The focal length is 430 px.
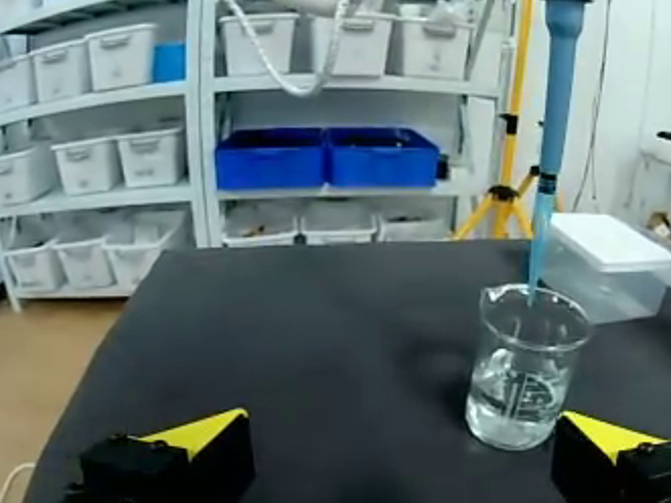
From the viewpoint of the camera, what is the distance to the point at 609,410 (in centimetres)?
23.4

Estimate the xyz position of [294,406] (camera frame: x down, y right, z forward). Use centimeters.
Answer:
(10.0, -2.9, 26.6)

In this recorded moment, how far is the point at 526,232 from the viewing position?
1.546m

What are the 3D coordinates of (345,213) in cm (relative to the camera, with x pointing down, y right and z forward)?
(-17.2, 4.5, 196.1)

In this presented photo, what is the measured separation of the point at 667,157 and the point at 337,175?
1.691 m

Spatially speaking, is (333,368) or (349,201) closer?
(333,368)

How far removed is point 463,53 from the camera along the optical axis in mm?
1463

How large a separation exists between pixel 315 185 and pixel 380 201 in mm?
559

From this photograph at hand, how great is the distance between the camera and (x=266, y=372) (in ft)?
0.979

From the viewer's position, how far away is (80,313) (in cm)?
178.1

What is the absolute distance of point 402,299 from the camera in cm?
38.8

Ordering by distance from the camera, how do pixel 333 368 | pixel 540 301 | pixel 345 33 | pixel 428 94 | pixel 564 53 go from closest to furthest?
pixel 564 53 → pixel 540 301 → pixel 333 368 → pixel 345 33 → pixel 428 94

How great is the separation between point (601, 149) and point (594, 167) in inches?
4.78

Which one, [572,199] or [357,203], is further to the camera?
[572,199]

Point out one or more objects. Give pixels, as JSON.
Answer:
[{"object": "beaker", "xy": [524, 372]}]

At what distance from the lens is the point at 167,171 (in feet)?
5.390

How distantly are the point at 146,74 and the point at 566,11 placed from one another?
1.654 meters

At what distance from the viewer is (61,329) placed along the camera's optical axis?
165.7cm
